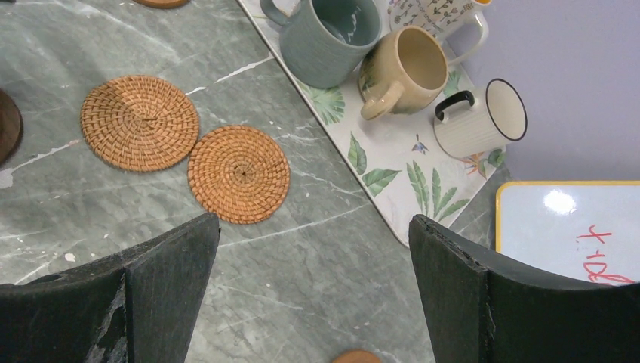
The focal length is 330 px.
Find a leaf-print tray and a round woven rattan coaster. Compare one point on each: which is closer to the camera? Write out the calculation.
Leaf-print tray: at (419, 181), depth: about 46.2 cm
Round woven rattan coaster: at (238, 165), depth: about 34.5 cm
Depths: 34.5 < 46.2
Closer: round woven rattan coaster
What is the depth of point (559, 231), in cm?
45.7
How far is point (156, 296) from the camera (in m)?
0.096
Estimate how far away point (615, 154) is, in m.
0.473
